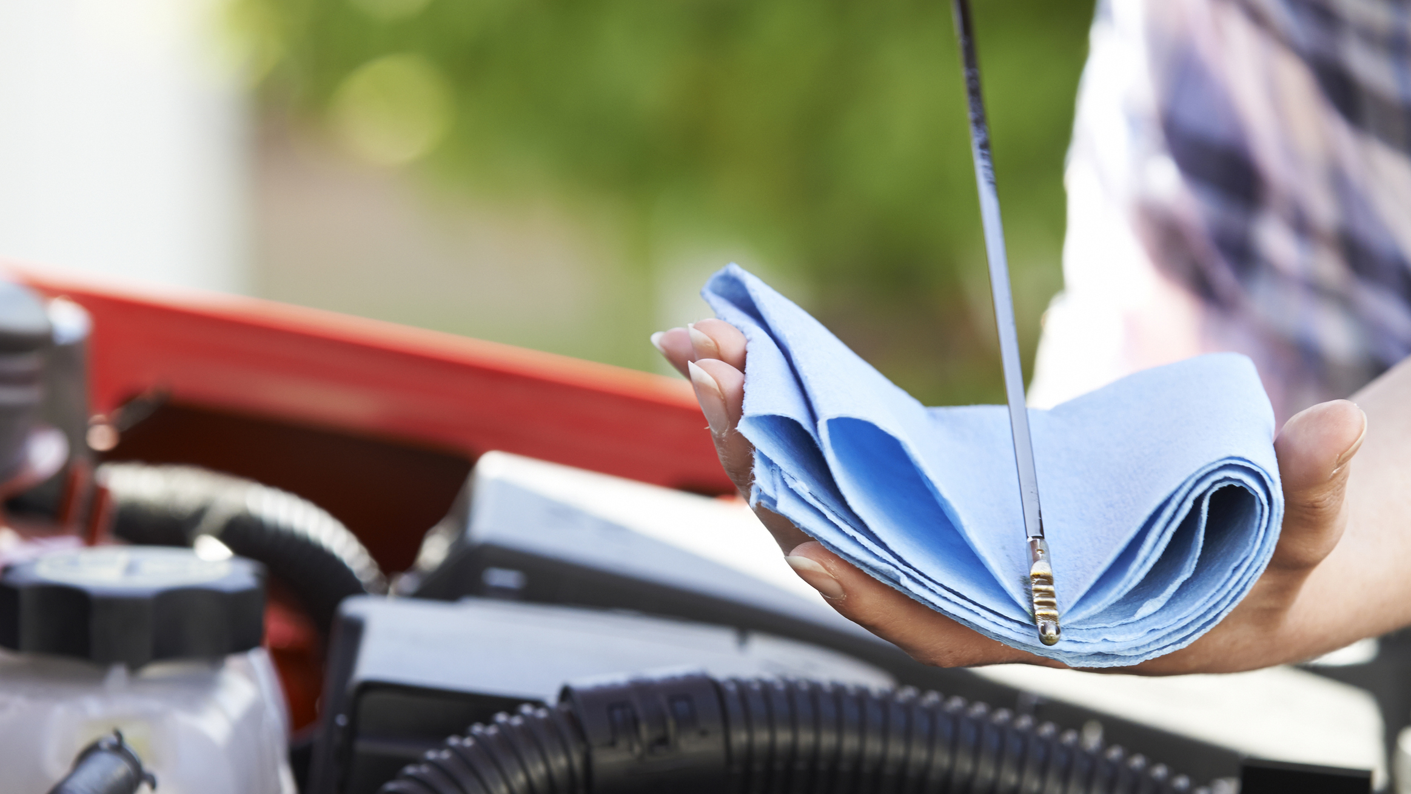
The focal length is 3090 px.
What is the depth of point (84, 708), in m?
0.787
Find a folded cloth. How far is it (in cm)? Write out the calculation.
Pixel: (956, 487)
Edges: (741, 417), (1275, 548)
Apparent size = sqrt((1275 - 741)**2 + (548 - 417)**2) = 550 px
Physical size ~ 12.6 cm
Distance = focal length * physical size / apparent size = 3090 * 12.6 / 550 = 70.8 cm
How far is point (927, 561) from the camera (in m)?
0.700
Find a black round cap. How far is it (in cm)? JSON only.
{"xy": [130, 606], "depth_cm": 79.0}
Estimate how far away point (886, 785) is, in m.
0.786
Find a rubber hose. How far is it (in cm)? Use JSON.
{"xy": [815, 770], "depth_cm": 78.3}
